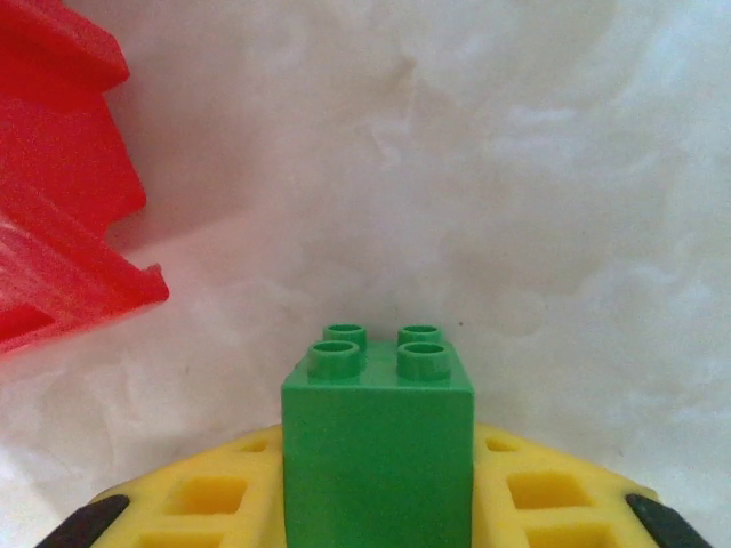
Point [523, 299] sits 10.0 cm from the camera.
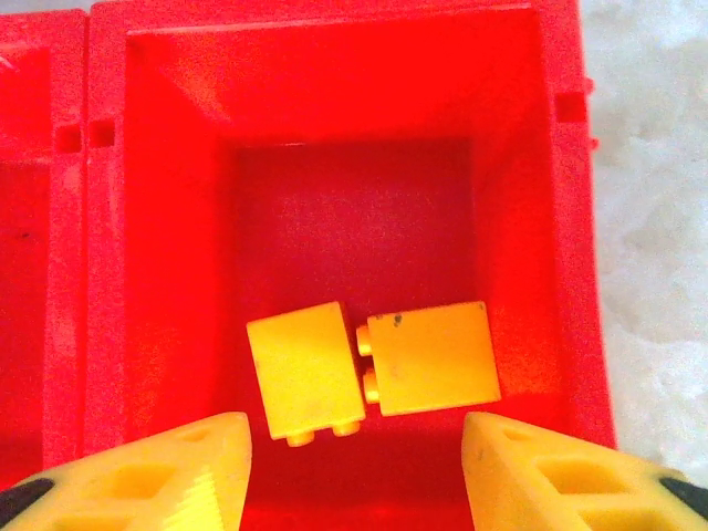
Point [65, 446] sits 10.0 cm from the camera.
